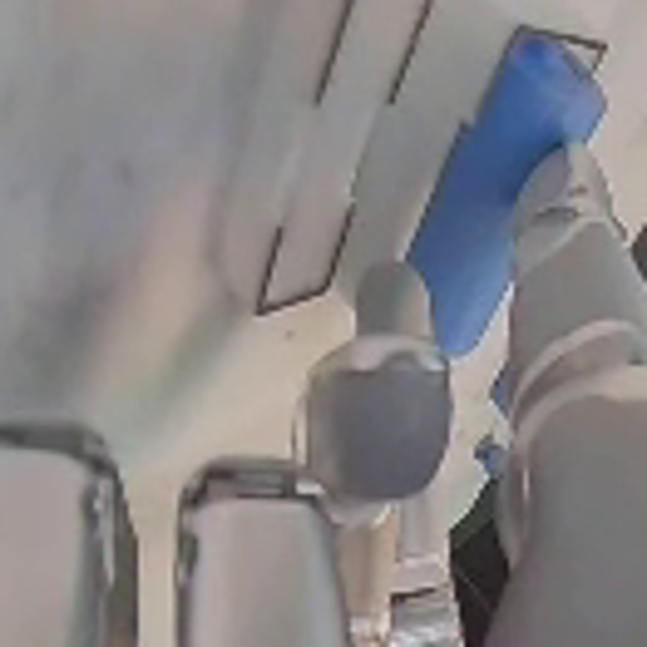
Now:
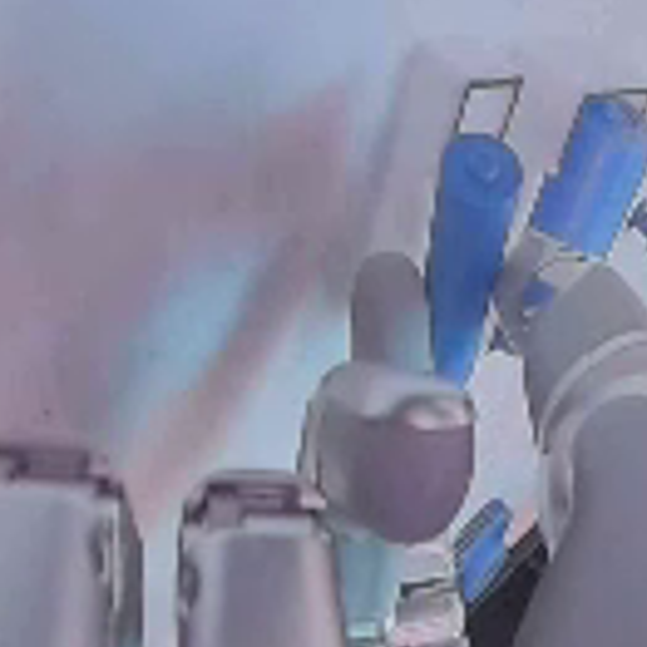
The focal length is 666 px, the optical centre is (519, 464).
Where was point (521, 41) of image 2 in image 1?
out of view
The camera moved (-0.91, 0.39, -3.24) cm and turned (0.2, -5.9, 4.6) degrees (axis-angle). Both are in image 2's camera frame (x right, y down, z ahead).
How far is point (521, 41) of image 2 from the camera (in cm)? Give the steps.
Same point in image 1: out of view, so can't triangulate
Depth ~ 14.5 cm
